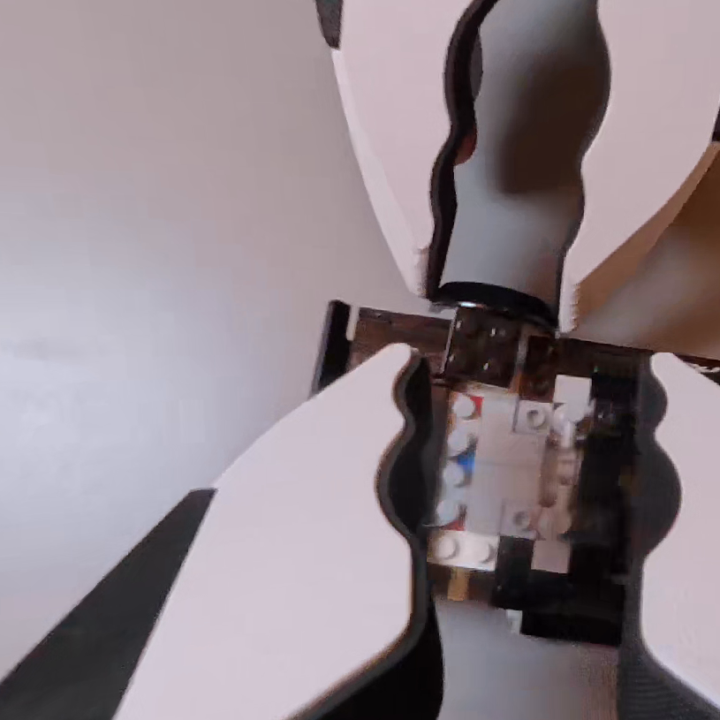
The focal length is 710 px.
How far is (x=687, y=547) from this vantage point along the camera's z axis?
0.246 feet

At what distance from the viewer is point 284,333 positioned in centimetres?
20.6

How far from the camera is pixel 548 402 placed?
0.528 feet

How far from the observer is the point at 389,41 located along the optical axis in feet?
0.467

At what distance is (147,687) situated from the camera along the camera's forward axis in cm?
7.2

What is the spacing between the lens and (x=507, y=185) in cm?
20.5

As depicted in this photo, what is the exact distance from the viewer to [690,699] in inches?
2.31

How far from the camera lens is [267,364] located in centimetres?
20.4

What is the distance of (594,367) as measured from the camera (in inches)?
6.35
